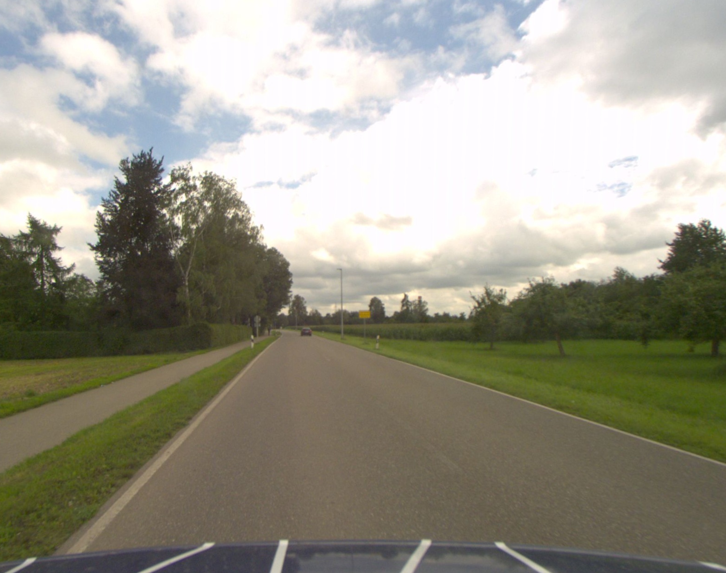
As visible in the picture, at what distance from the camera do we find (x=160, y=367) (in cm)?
2055

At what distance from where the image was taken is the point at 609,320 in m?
26.7

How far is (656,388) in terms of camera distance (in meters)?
12.6

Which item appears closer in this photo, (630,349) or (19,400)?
(19,400)

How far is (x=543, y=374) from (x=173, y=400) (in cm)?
1189

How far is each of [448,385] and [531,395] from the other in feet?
6.81

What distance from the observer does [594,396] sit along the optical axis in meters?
11.6

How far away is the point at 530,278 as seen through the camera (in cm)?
2986

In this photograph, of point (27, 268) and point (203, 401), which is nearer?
point (203, 401)

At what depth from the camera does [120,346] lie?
35.9 meters

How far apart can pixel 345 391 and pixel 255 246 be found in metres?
51.3

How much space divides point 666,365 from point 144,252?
39.2 meters

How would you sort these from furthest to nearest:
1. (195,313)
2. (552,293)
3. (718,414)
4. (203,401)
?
(195,313) → (552,293) → (718,414) → (203,401)

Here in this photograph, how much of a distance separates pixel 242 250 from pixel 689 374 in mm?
46601

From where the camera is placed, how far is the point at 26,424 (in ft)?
27.2

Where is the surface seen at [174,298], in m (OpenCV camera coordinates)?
(-18.31, 1.05, 37.90)

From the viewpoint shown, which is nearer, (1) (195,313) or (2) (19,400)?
(2) (19,400)

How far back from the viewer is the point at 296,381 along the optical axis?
1166 centimetres

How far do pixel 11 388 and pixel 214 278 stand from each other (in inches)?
983

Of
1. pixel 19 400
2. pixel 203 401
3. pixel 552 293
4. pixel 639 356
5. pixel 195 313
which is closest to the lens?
pixel 203 401

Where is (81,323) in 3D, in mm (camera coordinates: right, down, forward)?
(-32287, 3992, 42862)

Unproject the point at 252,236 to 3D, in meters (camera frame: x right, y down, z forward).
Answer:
(-15.19, -6.73, 55.32)

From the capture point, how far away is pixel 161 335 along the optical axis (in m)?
36.4
